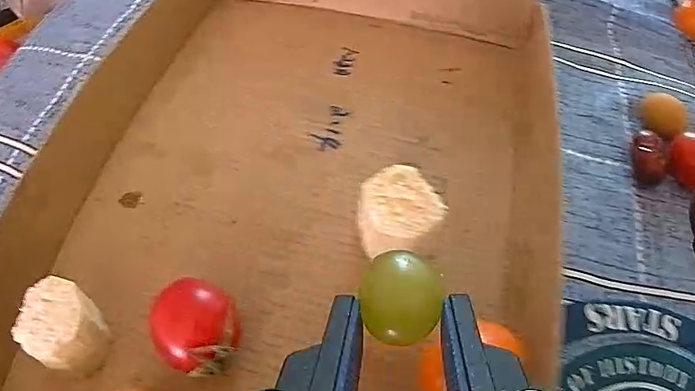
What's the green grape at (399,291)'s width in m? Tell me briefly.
0.021 meters
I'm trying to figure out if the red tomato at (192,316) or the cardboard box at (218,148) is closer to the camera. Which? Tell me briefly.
the red tomato
